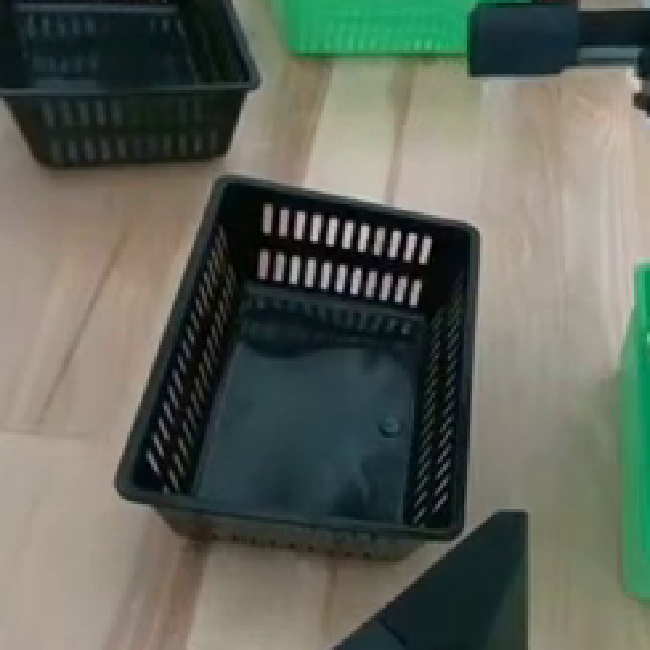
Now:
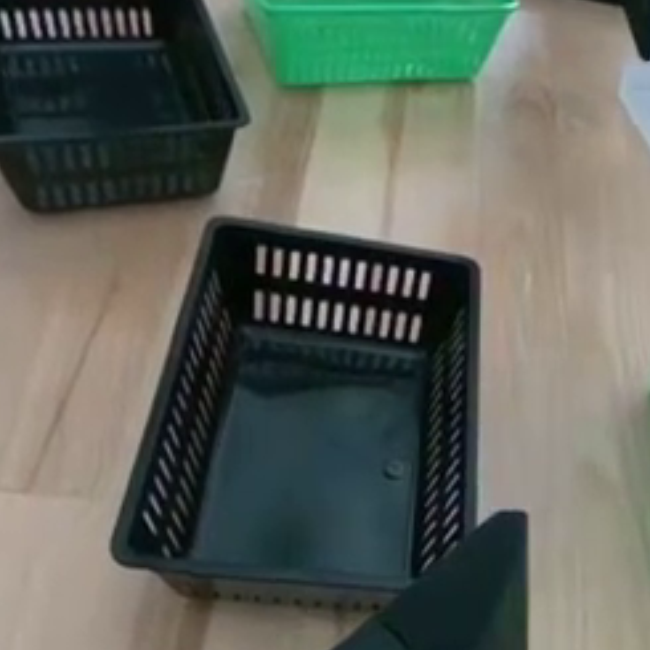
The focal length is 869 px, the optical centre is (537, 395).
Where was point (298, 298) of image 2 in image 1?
[302, 258]
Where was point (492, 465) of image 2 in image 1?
[484, 423]
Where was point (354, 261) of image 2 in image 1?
[358, 224]
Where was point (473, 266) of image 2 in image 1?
[474, 233]
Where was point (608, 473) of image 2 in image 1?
[598, 439]
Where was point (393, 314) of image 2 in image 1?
[395, 277]
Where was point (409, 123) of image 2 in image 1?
[417, 96]
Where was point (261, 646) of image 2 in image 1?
[256, 586]
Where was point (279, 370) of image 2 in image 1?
[282, 326]
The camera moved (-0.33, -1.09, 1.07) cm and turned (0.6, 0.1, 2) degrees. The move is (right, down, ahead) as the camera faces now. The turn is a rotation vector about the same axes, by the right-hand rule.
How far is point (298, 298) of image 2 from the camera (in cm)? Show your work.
Same point in image 1: (302, 258)
Lens distortion: small
Without the rotation = (302, 258) rotated by (-0.6, -0.1, -2) degrees = (296, 276)
Shift in y = 276 − 298 = -22 px
Pixels from centre = 276 − 395 = -119 px
Depth = (focal length × move down − pixels from centre × move ahead) ÷ shift = (869 × (-1.09) − (-119) × 1.07) ÷ (-22) = (-947.21 − (-127.33)) ÷ (-22) = -819.88 ÷ (-22) = 37.3 cm
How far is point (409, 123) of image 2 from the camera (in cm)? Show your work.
Same point in image 1: (417, 96)
Lens distortion: small
Without the rotation = (417, 96) rotated by (-0.6, -0.1, -2) degrees = (406, 110)
Shift in y = 110 − 123 = -13 px
Pixels from centre = 110 − 395 = -285 px
Depth = (focal length × move down − pixels from centre × move ahead) ÷ shift = (869 × (-1.09) − (-285) × 1.07) ÷ (-13) = (-947.21 − (-304.95)) ÷ (-13) = -642.26 ÷ (-13) = 49.4 cm
